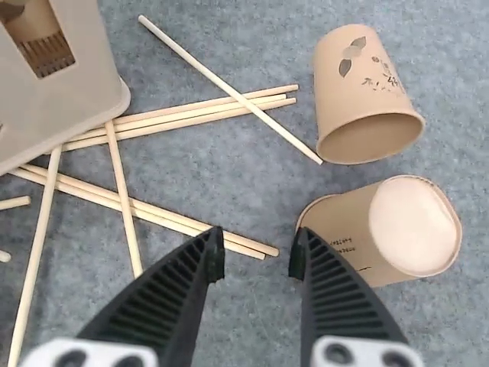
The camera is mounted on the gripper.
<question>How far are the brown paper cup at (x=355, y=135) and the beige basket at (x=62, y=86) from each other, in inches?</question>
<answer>8.3 inches</answer>
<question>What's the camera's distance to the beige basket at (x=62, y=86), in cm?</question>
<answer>19.1 centimetres</answer>
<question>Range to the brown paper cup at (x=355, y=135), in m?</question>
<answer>0.281 metres</answer>
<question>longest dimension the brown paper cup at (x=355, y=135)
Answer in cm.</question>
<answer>10.3 centimetres</answer>
